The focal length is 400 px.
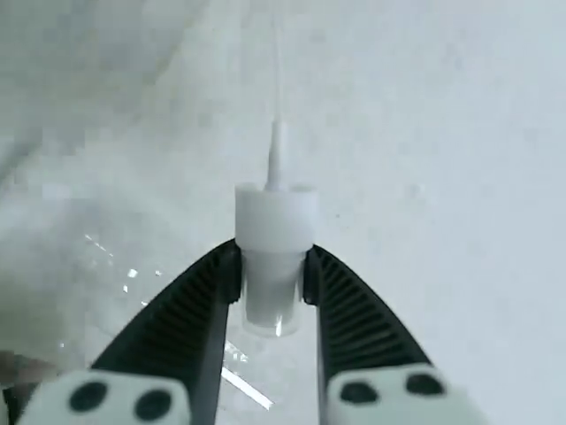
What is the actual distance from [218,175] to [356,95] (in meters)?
0.08

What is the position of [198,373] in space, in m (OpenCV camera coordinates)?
(-0.019, 0.033, 0.083)

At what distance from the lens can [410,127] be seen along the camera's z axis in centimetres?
21.7

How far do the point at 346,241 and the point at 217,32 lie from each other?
12.2 centimetres

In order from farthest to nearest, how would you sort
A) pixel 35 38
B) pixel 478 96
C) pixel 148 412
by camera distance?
1. pixel 478 96
2. pixel 35 38
3. pixel 148 412

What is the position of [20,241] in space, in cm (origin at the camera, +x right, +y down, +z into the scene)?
(-11.8, 1.2, 17.5)

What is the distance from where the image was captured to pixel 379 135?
0.22 metres

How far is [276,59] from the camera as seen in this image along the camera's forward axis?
0.645 feet

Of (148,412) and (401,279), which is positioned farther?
(401,279)

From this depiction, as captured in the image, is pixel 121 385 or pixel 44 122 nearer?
pixel 121 385

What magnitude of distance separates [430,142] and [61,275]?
0.20 metres

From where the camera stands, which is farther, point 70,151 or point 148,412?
point 70,151

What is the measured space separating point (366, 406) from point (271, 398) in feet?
0.54

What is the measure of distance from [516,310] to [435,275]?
69mm

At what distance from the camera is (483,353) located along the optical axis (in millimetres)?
256

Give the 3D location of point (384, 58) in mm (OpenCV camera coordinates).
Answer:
(48, -80, 207)

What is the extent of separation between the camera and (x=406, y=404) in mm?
72

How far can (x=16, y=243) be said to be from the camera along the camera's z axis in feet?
0.57

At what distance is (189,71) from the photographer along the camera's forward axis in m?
0.19

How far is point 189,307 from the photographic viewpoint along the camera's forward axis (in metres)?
0.10

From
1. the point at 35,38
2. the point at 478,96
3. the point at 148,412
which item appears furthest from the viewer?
the point at 478,96

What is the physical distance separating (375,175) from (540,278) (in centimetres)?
13.8

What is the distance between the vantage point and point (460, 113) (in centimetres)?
22.4
